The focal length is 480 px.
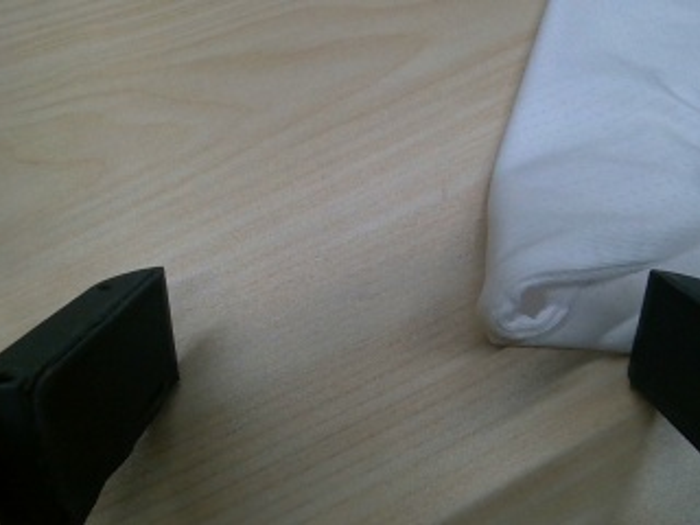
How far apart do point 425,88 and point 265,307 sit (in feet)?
0.244

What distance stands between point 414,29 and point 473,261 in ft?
0.254

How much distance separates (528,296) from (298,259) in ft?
0.163

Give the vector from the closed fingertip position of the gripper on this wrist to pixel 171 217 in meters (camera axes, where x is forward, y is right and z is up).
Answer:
(0.000, -0.054, 0.018)

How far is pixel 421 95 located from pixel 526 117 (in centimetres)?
2.8

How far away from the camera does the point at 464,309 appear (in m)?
0.102

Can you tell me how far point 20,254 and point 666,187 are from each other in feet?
0.492

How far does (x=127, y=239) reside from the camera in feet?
0.364

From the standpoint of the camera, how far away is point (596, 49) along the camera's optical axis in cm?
13.4

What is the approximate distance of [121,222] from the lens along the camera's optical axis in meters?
0.113

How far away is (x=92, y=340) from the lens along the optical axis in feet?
0.212

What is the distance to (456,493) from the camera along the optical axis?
0.087 m

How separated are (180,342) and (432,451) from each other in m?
0.056

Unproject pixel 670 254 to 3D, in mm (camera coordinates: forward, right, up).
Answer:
(95, 65, 2)

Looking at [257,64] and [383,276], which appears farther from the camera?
[257,64]

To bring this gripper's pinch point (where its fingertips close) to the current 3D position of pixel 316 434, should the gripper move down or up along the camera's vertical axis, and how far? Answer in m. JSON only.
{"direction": "down", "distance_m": 0.026}

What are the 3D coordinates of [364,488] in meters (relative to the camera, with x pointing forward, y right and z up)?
(0.087, 0.003, -0.042)

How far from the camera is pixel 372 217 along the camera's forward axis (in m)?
0.112

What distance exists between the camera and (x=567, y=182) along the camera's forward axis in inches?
3.96

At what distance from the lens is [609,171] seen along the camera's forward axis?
0.109 meters

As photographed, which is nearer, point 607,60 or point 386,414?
point 386,414

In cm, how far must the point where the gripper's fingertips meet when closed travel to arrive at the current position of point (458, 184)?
3.1

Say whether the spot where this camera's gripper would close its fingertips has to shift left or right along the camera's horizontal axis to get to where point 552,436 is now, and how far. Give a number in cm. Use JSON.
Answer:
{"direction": "right", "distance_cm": 2.7}

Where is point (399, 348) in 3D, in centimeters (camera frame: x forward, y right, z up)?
(9.9, 1.0, -1.8)
